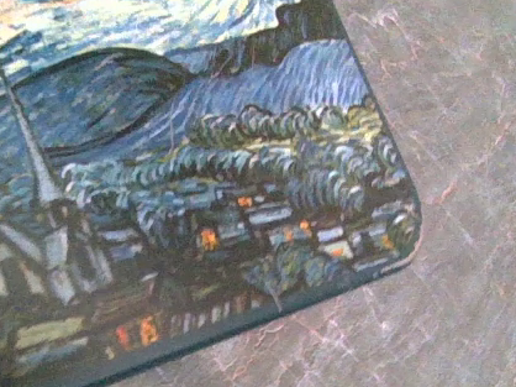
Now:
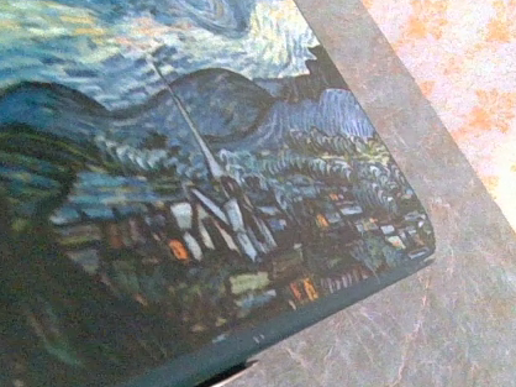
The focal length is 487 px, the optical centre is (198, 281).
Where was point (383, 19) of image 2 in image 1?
out of view
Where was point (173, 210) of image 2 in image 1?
moved
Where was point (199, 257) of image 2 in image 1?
moved
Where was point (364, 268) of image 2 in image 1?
moved
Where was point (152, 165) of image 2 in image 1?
moved
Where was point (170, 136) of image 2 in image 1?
moved
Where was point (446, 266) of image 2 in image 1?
out of view
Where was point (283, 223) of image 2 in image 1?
moved
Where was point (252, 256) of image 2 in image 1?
moved
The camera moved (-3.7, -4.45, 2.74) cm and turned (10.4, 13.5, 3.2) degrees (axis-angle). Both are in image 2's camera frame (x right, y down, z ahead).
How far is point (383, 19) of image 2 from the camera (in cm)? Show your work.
Same point in image 1: out of view, so can't triangulate
Estimated depth ≈ 63.5 cm
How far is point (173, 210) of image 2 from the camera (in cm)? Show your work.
Same point in image 1: it moved, so can't triangulate
Estimated depth ≈ 6.6 cm
